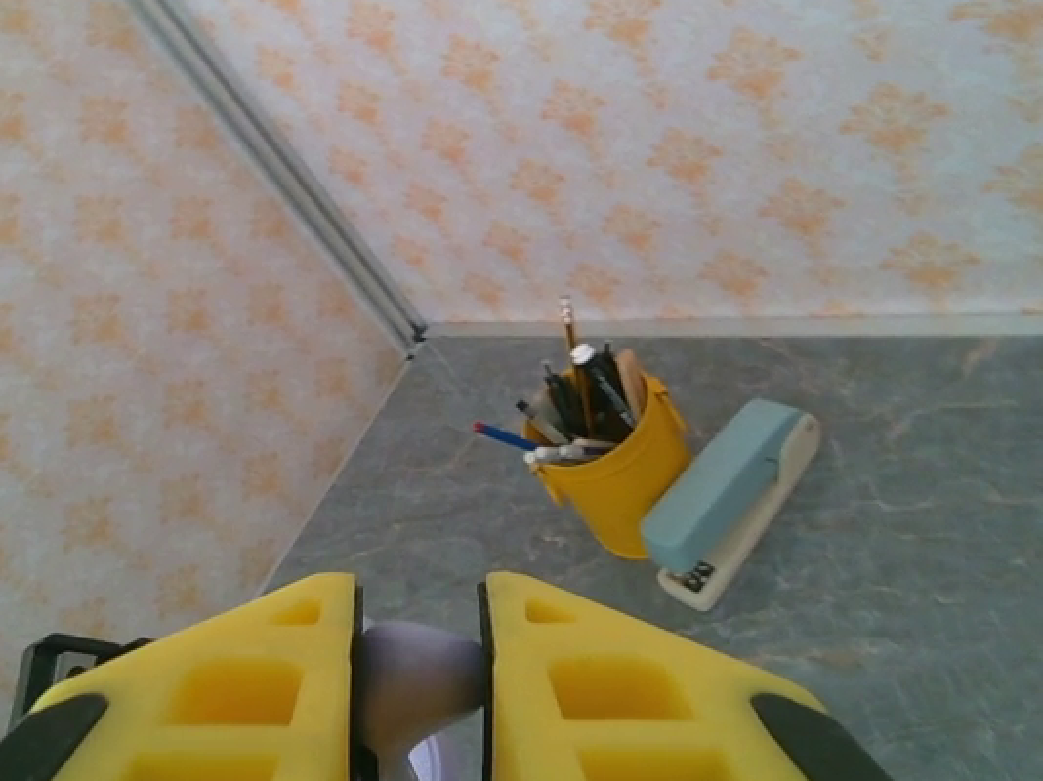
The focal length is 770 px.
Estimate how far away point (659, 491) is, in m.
0.508
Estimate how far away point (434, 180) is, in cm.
76.6
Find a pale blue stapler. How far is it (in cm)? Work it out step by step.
Location: (702, 530)
Opposite edges: (662, 586), (784, 407)
Apparent size = √((784 − 662)² + (586 − 407)²) = 217 px
True size ≈ 14.6 cm
Distance from the camera = focal length × true size ÷ apparent size = 770 × 14.6 ÷ 217 = 51.8 cm
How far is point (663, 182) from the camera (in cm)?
62.0
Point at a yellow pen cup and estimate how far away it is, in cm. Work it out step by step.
Location: (616, 487)
Opposite edges: (583, 518), (682, 435)
Apparent size = √((682 − 583)² + (518 − 435)²) = 129 px
True size ≈ 8.9 cm
Distance from the camera = focal length × true size ÷ apparent size = 770 × 8.9 ÷ 129 = 53.1 cm
